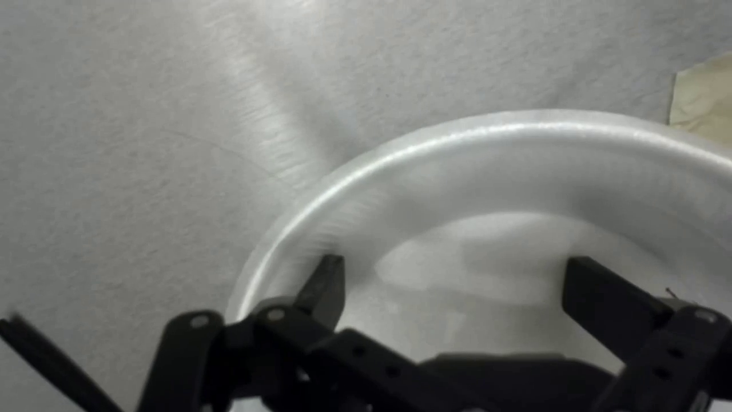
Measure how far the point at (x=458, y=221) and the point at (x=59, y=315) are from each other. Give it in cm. Straight-line distance, the point at (x=458, y=221) to the point at (x=59, y=315): 18.6 centimeters.
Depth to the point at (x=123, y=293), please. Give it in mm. Looking through the camera, the point at (x=123, y=293) is about 187 millimeters away.
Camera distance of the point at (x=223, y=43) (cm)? The point at (x=223, y=43) lies at roughly 15.2 centimeters from the camera.
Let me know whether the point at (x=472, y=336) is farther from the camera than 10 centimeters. yes
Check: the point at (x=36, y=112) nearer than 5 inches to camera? no
